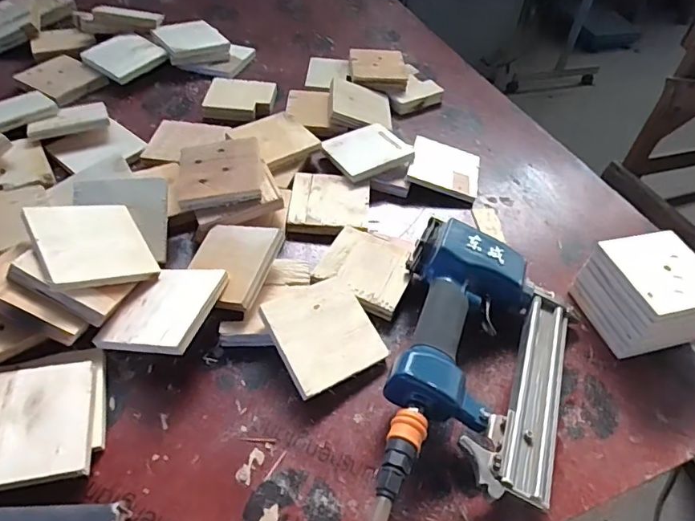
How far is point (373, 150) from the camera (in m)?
0.632
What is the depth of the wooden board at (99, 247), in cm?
46.2
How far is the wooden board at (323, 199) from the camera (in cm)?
58.6
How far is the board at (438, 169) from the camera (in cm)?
64.4
